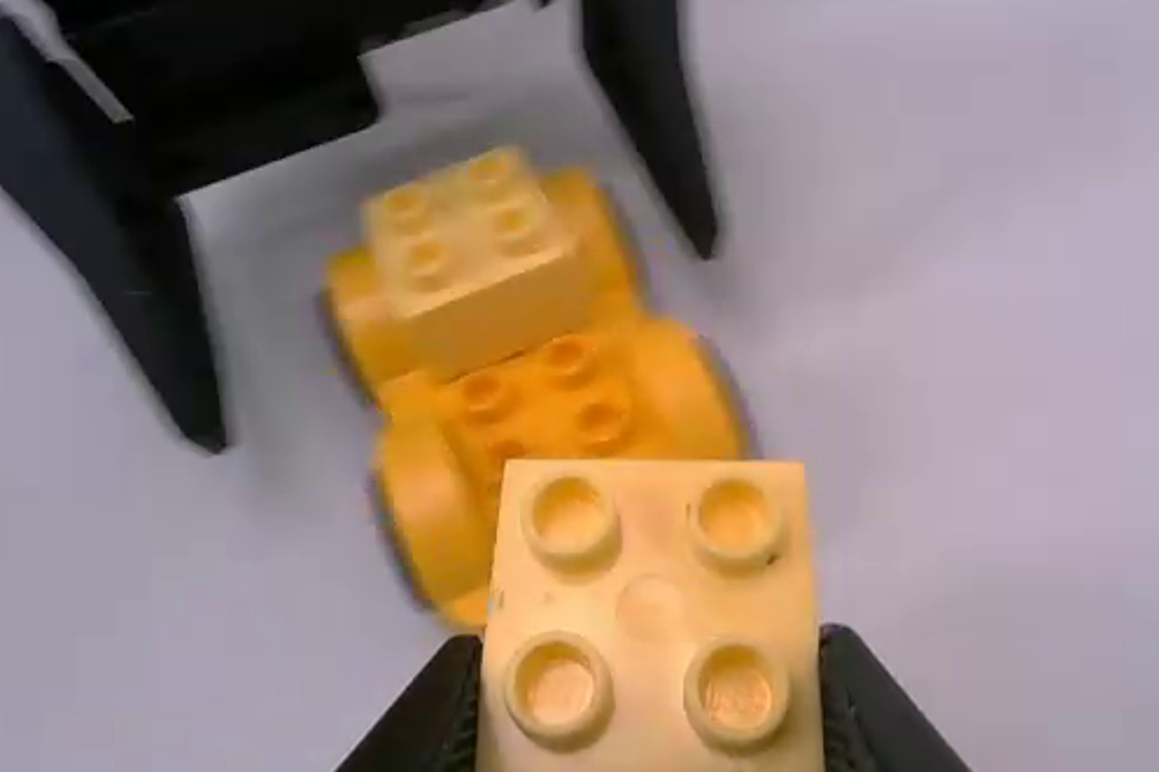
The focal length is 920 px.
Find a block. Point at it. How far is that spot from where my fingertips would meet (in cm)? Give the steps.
Where the fingertips would meet: at (646, 684), depth ≈ 9.5 cm
Block: at (649, 745), depth ≈ 8.1 cm
Ahead = object depth - fingertip depth = 8.1 - 9.5 = -1.4 cm
Right of the fingertips ≈ 0.0 cm
Down from the fingertips ≈ 0.0 cm
Straight-line distance = sqrt(ahead^2 + right^2 + down^2) = sqrt((-1.4)^2 + 0.0^2 + 0.0^2) = 1.4 cm
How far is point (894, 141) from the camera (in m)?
0.224
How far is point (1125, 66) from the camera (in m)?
0.230
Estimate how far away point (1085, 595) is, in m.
0.148
